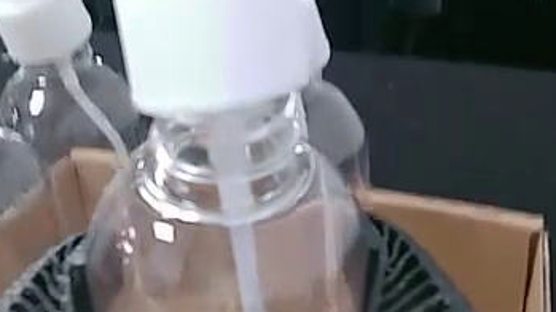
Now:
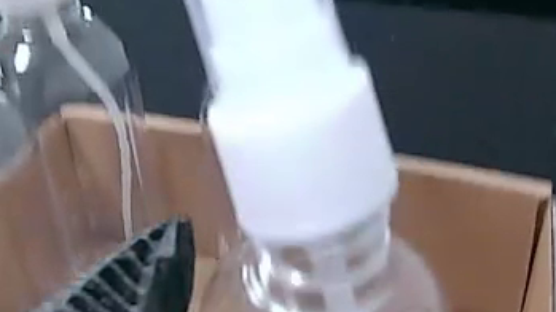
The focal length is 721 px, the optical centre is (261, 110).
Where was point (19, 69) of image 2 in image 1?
[34, 112]
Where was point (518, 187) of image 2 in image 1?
[511, 220]
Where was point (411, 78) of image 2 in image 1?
[409, 127]
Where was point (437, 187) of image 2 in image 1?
[431, 227]
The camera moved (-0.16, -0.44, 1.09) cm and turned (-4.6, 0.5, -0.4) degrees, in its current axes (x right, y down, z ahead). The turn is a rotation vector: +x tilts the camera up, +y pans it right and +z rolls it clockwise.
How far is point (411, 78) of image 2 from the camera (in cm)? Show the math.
Match in image 1: (409, 127)
Lens distortion: small
Corrected for the turn = (409, 127) rotated by (4.6, -0.5, 0.4) degrees = (403, 70)
Disparity in x = 403 - 411 = -8 px, too small to triangulate
Depth by eye ≈ 33.0 cm
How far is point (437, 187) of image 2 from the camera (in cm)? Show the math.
Match in image 1: (431, 227)
Lens distortion: small
Corrected for the turn = (431, 227) rotated by (4.6, -0.5, 0.4) degrees = (422, 169)
Disparity in y = 169 - 187 = -18 px
Pixels from centre = 169 - 110 = 59 px
Depth = (focal length * move down - pixels from centre * move ahead) / disparity = (721 * (-0.44) - 59 * 1.09) / (-18) = (-317.24 - 64.31) / (-18) = -381.55 / (-18) = 21.2 cm
